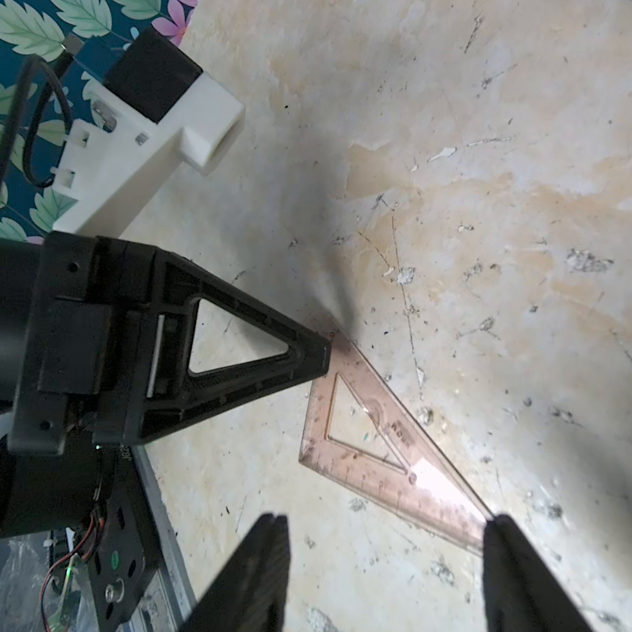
(1) whats the distance gripper tips -> the ruler @ x=410, y=480
Answer in m. Just the number.
Solution: 0.083
